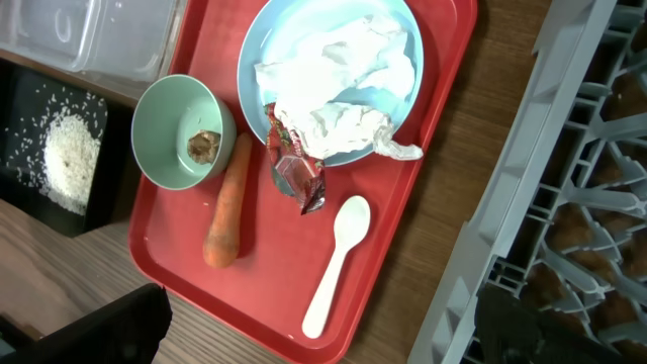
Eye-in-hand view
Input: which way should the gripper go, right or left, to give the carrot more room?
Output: Right.
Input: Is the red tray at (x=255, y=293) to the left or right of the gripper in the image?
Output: Left.
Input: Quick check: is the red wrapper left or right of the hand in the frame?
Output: Left.
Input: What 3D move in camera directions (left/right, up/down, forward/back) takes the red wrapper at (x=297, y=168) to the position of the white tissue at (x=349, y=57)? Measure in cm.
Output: Right by 4.6 centimeters, up by 9.6 centimeters, back by 2.5 centimeters.
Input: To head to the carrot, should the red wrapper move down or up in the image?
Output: Down.
